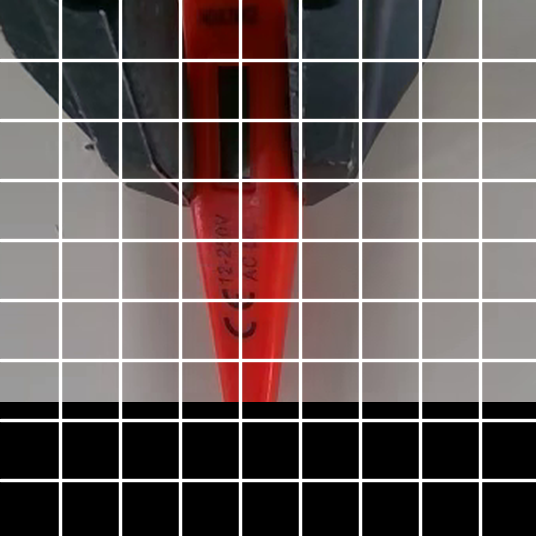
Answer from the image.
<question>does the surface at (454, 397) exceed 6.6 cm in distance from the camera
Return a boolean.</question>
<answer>true</answer>
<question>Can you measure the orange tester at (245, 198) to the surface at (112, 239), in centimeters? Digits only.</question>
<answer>3.8</answer>
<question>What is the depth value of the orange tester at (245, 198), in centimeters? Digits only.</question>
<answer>8.9</answer>
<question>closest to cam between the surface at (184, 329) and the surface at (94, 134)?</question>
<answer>surface at (94, 134)</answer>
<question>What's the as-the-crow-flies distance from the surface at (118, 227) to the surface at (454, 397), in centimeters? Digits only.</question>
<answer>6.7</answer>
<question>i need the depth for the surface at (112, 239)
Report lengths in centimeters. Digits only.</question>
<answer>11.6</answer>
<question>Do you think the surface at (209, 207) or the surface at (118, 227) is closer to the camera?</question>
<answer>surface at (209, 207)</answer>
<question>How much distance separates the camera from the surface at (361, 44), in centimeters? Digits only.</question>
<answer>6.3</answer>
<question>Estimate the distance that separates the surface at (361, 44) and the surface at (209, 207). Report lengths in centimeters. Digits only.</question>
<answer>3.7</answer>
